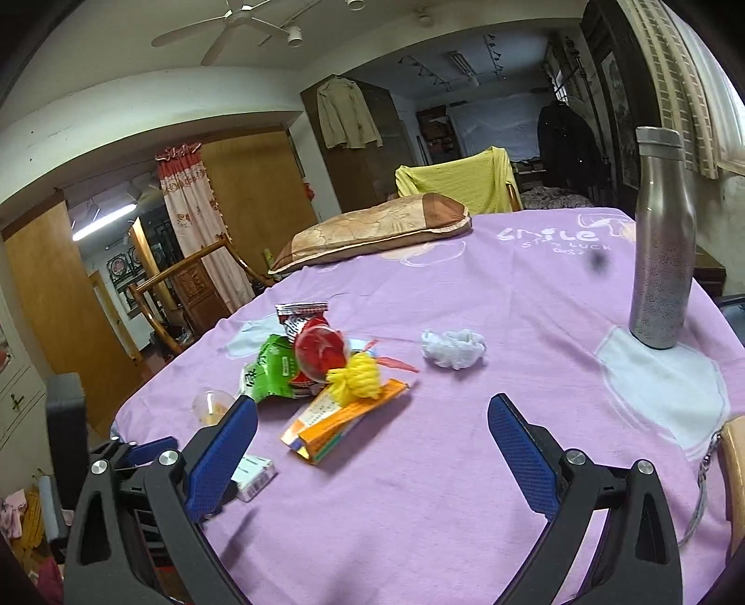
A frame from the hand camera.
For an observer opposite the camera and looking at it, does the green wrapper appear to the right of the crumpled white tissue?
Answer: Yes
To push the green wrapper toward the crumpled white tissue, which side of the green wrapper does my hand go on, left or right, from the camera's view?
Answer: Left
